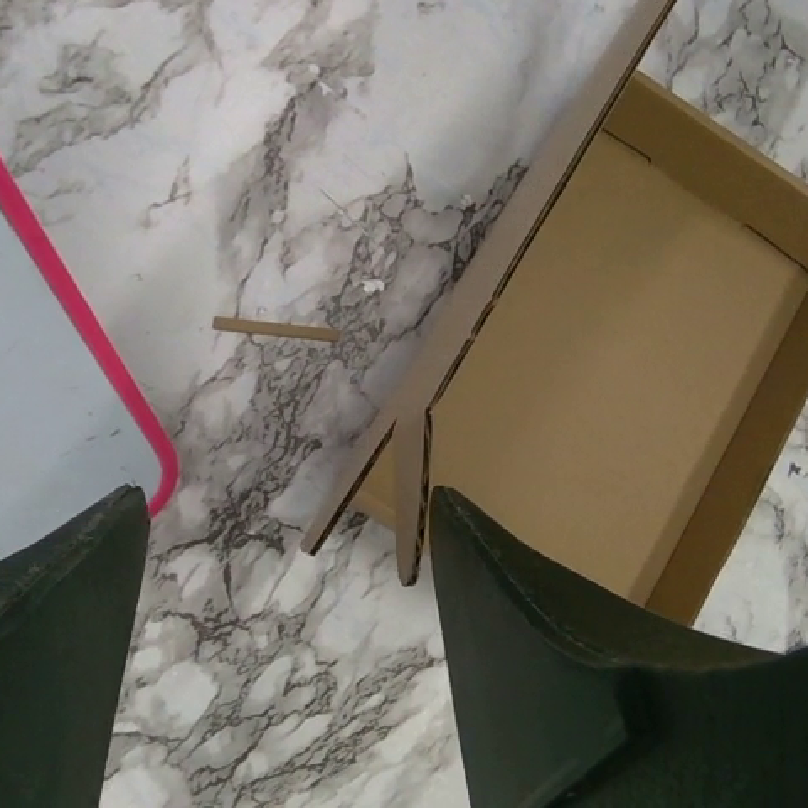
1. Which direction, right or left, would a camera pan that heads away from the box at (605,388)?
left
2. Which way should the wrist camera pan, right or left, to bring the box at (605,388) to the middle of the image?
right
